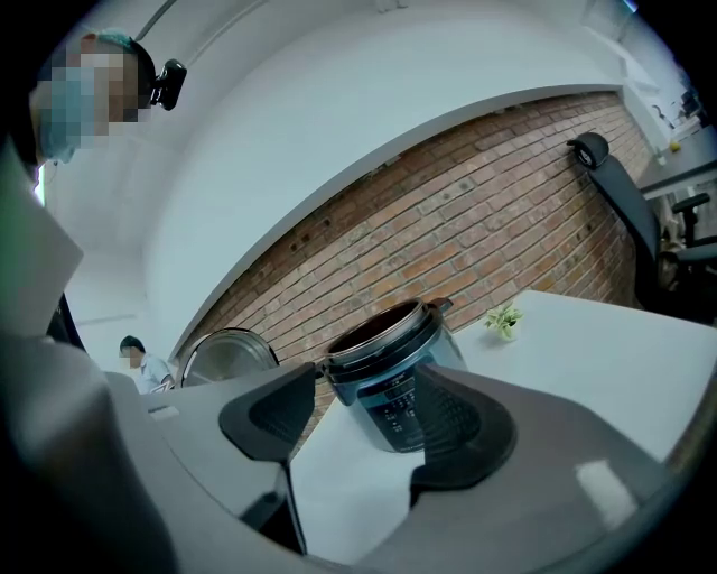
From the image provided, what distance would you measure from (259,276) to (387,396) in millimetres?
845

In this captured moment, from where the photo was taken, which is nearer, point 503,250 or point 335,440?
point 335,440

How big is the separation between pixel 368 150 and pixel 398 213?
0.246 m

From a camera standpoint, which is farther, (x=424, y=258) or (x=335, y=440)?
(x=424, y=258)

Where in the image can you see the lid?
(230,350)

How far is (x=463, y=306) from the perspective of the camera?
1.811 ft

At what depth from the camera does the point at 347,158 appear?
0.496 meters

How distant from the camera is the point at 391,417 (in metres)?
0.189

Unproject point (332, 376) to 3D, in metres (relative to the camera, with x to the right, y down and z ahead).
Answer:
(-0.043, 0.142, 0.239)

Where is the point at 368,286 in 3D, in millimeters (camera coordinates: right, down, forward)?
(29, 12, 647)

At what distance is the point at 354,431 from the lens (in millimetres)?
332

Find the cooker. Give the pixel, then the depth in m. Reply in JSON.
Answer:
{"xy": [394, 359], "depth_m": 0.202}

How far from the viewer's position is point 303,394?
7.9 centimetres

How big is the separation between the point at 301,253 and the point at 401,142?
590 mm

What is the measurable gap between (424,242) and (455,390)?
23.03 inches

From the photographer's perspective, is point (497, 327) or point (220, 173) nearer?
point (497, 327)

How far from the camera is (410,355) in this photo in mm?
202

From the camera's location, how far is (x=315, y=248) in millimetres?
702

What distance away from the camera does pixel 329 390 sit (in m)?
0.707
